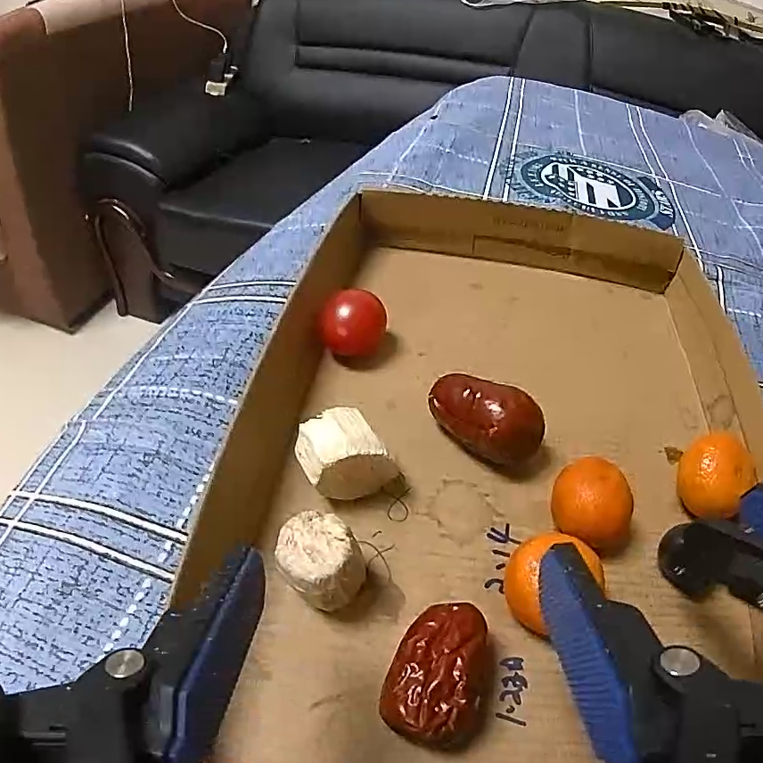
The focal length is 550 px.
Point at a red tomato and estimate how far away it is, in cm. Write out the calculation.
Pixel: (353, 318)
Opposite edges: (318, 322), (386, 322)
Size in the image = 386 − 318 = 68 px
Physical size ≈ 3.0 cm
Depth = focal length × physical size ÷ size in the image = 550 × 3.0 ÷ 68 = 24.3 cm
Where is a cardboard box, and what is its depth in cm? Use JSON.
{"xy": [601, 318], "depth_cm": 28.9}
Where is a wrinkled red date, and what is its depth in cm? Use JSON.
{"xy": [438, 676], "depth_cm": 13.6}
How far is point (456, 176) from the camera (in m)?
0.41
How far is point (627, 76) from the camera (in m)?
1.09
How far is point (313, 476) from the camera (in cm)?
18.8
